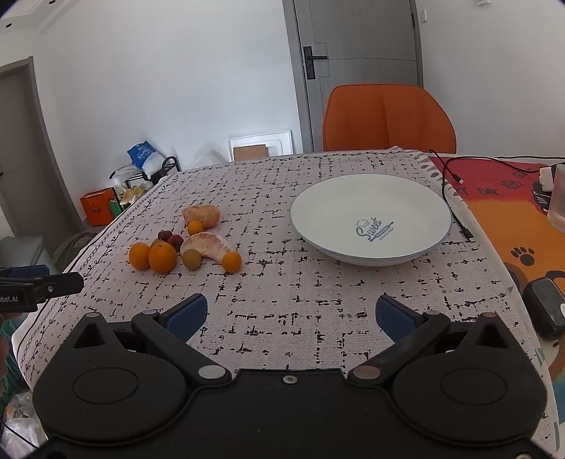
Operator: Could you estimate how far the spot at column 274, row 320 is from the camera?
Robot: ~0.24m
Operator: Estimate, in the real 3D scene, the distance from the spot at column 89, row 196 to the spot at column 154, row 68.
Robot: ~1.38m
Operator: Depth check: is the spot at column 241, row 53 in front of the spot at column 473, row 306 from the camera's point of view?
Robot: No
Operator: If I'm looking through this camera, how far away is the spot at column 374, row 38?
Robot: ~1.31m
